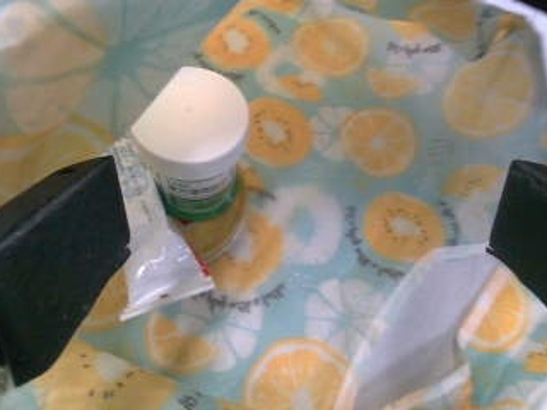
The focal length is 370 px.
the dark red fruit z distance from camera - No dark red fruit in this image.
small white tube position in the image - 151,248
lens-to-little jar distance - 12.7cm.
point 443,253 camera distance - 20.2cm.
